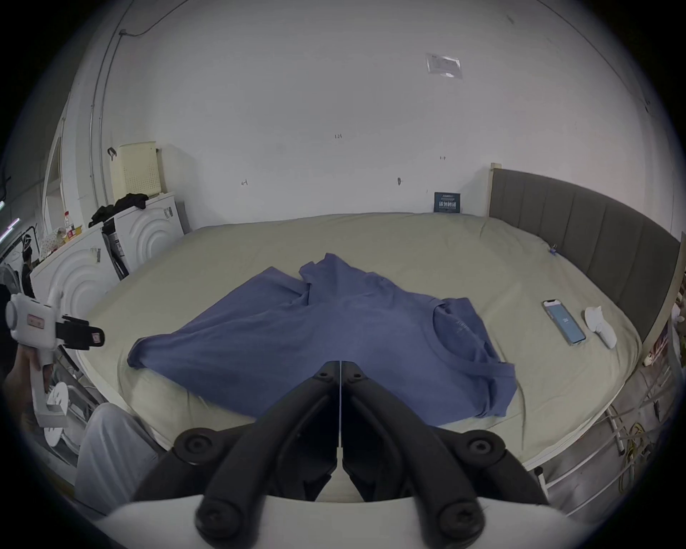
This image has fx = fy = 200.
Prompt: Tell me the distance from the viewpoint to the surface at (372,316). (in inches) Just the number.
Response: 14.4

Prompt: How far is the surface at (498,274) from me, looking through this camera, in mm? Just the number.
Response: 450

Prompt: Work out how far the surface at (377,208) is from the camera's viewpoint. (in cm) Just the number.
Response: 117.7

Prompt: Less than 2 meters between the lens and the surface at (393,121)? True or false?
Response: True

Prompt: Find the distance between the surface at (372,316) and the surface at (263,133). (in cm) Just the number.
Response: 125.5

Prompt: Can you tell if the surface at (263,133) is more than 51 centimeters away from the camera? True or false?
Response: True

